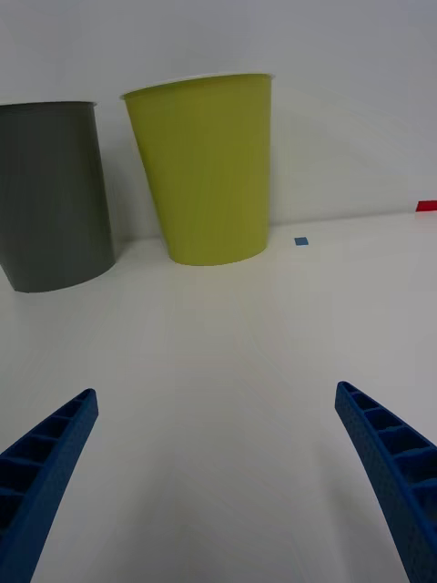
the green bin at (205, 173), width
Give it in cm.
about 16.8 centimeters
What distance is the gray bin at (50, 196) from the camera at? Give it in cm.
about 44.4 centimeters
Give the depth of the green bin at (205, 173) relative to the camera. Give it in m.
about 0.444 meters
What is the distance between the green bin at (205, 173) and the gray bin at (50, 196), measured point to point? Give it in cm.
about 19.6 centimeters
